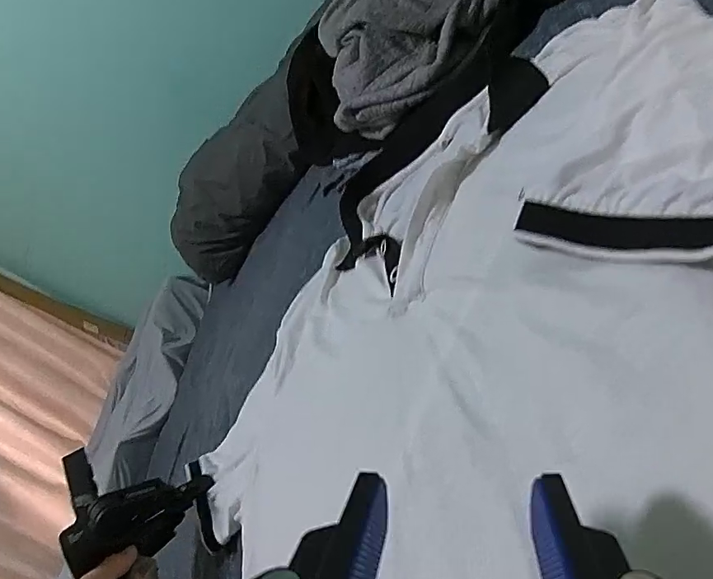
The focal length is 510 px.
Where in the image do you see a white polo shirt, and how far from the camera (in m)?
(666, 388), 0.128 m

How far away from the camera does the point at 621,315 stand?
158 mm

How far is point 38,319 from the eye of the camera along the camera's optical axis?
1.858m

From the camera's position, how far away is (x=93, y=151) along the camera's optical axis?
139.5 centimetres

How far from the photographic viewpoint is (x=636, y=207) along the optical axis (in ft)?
0.557

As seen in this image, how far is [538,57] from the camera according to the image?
34.1cm

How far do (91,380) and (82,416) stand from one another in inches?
6.31

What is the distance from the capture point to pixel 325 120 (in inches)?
30.89

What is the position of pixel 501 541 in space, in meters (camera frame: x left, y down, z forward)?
(-0.048, 0.087, 0.154)

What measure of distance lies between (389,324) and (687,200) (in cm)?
19.8

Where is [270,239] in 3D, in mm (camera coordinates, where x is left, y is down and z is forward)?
(168, -99, 973)

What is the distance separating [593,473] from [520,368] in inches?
2.41

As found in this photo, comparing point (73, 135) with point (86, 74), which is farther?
point (73, 135)

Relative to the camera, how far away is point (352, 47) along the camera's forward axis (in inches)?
22.26

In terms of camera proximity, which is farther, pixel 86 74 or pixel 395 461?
pixel 86 74

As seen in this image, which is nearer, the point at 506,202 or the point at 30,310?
the point at 506,202

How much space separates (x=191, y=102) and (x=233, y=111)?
0.125 meters

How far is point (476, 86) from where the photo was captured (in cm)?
41.1
